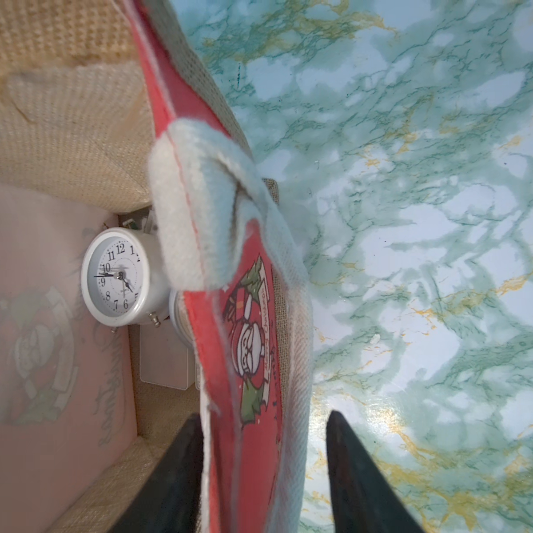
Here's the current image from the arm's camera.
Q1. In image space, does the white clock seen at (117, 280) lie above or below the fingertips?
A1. above

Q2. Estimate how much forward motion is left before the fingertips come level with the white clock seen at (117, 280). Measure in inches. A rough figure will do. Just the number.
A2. 6

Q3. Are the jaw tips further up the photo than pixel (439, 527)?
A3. yes

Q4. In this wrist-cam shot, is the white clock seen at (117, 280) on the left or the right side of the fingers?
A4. left

